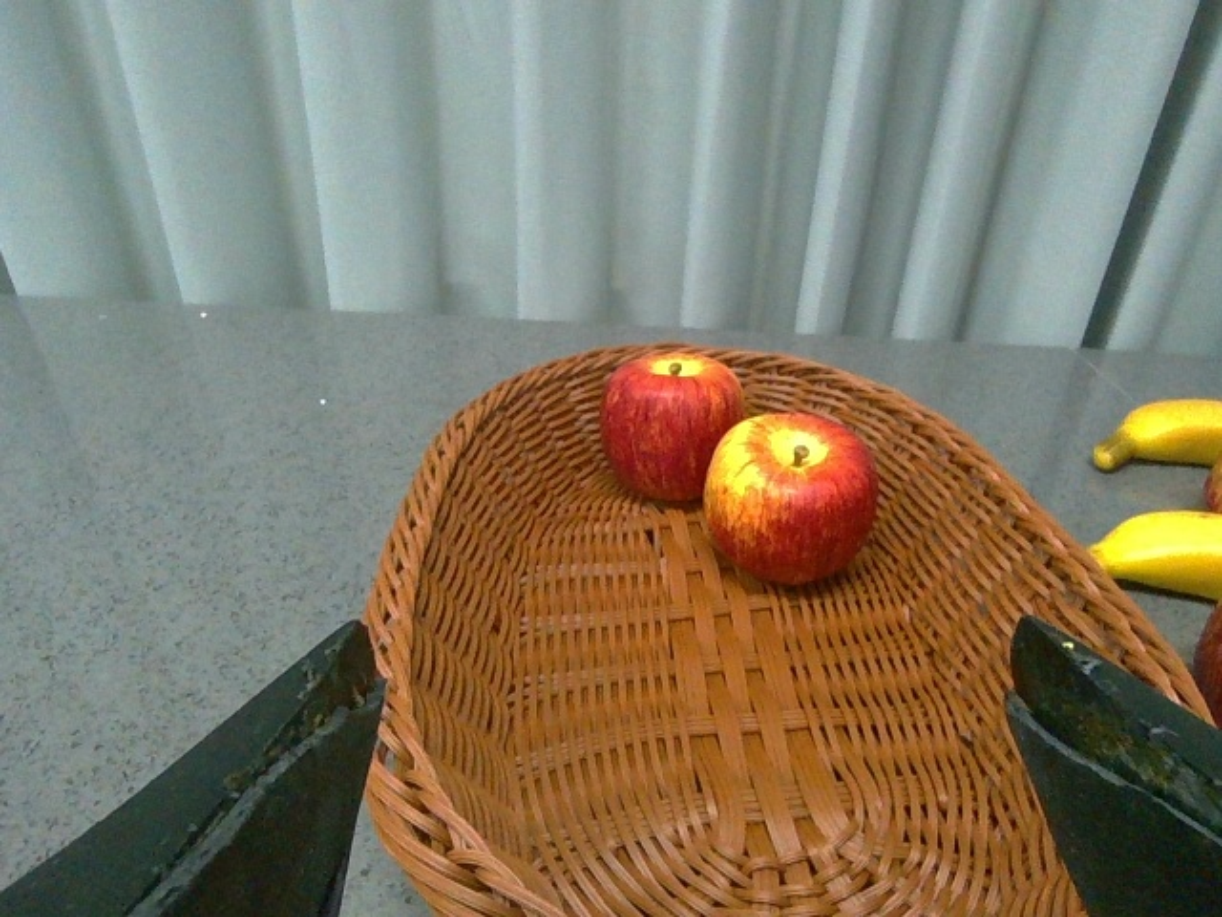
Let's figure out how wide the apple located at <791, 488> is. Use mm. A gripper closing on the apple located at <791, 488> needs an opening of about 67 mm.
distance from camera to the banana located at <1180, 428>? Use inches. Along the camera's viewing axis, the banana located at <1180, 428> is 17.8 in out.
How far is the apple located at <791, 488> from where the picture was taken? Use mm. The distance between the lens and the apple located at <791, 488> is 292 mm.
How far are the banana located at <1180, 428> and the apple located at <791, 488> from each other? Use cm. Measured in 3D, the distance from the banana located at <1180, 428> to the apple located at <791, 488> is 31.6 cm.
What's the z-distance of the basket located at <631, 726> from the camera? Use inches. Looking through the camera, the basket located at <631, 726> is about 10.3 in away.
